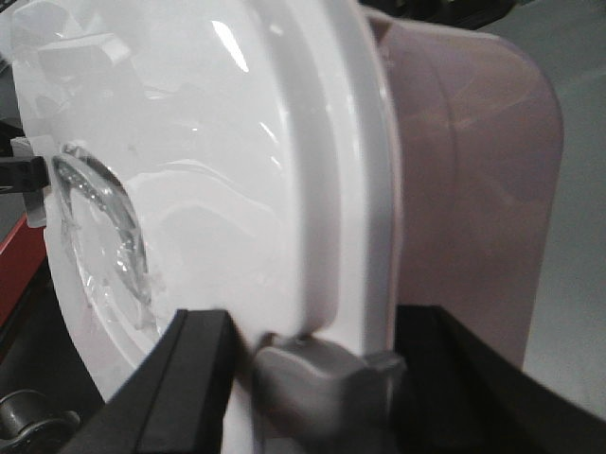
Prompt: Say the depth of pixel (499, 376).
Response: about 8.3 cm

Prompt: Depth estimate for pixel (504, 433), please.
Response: about 7.2 cm

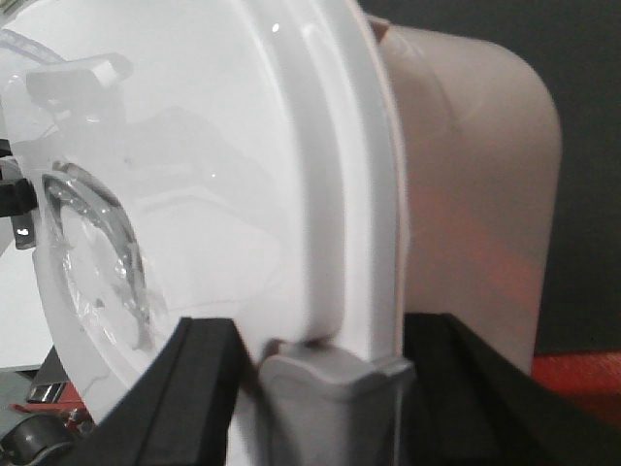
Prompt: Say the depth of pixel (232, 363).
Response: about 9.8 cm

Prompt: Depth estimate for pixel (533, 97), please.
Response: about 12.9 cm

